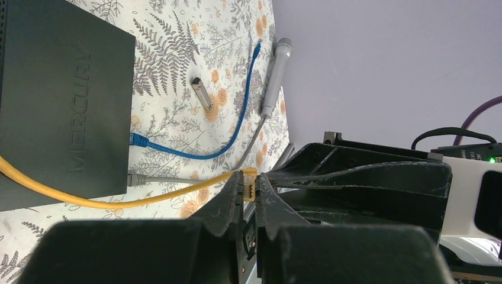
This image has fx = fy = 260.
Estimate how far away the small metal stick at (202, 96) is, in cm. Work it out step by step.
True size ≈ 5.8 cm
Endpoints: (194, 78), (210, 111)
Size in the image = √((210 − 194)² + (111 − 78)²) = 37 px
Distance = focal length × true size ÷ size in the image = 260 × 5.8 ÷ 37 = 40.8 cm
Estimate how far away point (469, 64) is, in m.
0.578
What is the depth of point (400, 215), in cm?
17.3
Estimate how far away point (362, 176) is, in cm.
17.3
